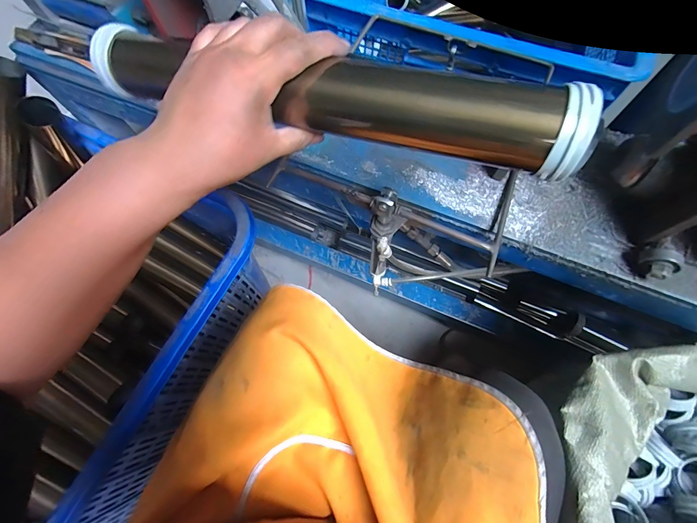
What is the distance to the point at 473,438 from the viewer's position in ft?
1.067

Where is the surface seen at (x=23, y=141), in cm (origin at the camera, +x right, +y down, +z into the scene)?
(-54.5, -20.2, 56.6)

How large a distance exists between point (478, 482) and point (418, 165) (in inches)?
13.75

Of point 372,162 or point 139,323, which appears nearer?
point 372,162

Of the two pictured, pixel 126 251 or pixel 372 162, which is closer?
pixel 126 251

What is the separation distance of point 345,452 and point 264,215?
2.026ft

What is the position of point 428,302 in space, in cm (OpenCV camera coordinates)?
(18.7, 9.5, 78.6)

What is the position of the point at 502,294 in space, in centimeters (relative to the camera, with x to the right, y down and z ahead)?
(38.9, 8.4, 85.2)

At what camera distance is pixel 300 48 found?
0.729ft

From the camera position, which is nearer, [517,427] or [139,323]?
[517,427]

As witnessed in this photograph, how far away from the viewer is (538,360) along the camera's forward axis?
0.728 meters

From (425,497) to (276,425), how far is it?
0.546 feet

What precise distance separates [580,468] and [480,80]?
388 mm

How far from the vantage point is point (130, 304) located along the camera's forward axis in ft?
2.045

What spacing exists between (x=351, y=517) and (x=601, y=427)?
11.64 inches

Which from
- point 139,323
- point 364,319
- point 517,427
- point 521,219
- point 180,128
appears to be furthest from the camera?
point 364,319

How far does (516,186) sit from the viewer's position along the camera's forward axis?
1.341ft

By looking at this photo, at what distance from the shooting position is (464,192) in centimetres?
41.1

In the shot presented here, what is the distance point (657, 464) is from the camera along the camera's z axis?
42.0 centimetres

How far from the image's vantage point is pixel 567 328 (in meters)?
0.774

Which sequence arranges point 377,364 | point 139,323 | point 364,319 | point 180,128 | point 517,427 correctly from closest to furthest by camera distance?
1. point 180,128
2. point 517,427
3. point 377,364
4. point 139,323
5. point 364,319

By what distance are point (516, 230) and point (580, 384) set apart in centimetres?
21.2

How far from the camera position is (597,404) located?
1.303ft
